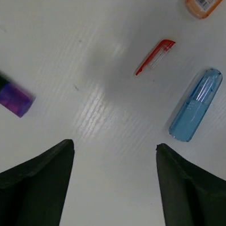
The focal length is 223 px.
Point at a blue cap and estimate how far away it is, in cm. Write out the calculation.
Pixel: (196, 105)
Edge pixels: (177, 138), (215, 69)
Apparent span = sqrt((215 - 177)^2 + (138 - 69)^2) = 79 px
Physical span: about 8.4 cm
Depth = focal length * physical span / apparent span = 223 * 8.4 / 79 = 23.7 cm
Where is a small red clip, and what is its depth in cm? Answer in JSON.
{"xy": [155, 57], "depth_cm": 23.6}
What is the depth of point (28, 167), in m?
0.096
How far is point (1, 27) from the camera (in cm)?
23.5
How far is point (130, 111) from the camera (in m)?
0.258
